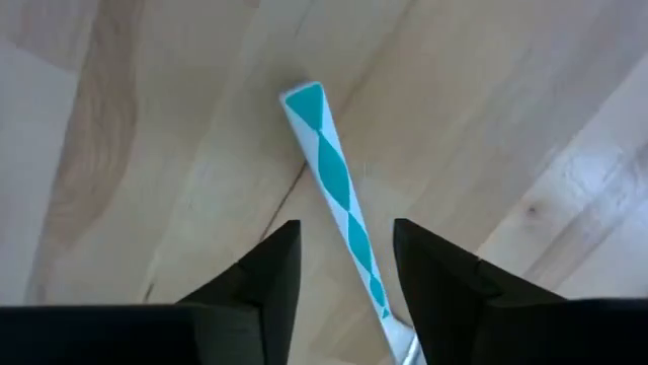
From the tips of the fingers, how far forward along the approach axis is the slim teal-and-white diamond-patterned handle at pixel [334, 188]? 0.022 meters more.
